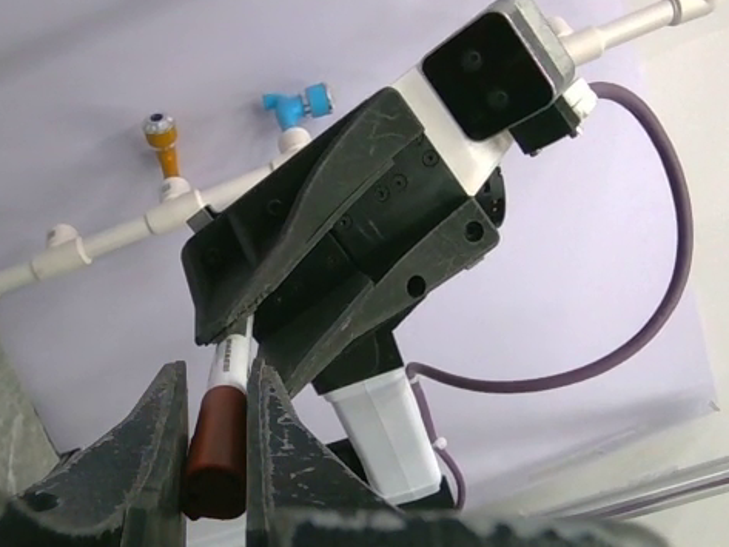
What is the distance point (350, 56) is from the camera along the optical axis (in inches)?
33.00

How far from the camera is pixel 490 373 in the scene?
3.172 ft

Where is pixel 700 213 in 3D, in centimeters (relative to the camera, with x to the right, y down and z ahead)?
(43.7, -7.8, 96.5)

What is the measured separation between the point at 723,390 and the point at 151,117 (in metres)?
0.877

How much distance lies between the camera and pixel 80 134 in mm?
808

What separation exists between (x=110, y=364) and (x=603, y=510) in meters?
0.685

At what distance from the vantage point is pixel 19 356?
835 mm

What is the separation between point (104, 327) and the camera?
33.51 inches

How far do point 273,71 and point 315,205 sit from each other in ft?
2.138

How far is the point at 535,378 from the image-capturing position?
979 millimetres

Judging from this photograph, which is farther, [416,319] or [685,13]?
[416,319]

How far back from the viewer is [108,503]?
0.230 feet

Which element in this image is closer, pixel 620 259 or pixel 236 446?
pixel 236 446

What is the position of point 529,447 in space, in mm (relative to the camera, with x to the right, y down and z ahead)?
(234, 254, 1007)

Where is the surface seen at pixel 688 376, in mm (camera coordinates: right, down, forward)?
(450, 148, 1020)

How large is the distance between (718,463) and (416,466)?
1.897 feet

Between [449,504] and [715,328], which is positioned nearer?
[449,504]

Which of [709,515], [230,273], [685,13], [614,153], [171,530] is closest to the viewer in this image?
[171,530]

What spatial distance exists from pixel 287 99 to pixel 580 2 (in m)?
0.374

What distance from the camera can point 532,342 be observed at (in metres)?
0.965

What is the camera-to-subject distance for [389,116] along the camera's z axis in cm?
24.6

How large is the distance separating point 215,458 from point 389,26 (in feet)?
2.638

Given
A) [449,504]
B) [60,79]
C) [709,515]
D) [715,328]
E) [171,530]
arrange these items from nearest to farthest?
1. [171,530]
2. [449,504]
3. [60,79]
4. [715,328]
5. [709,515]
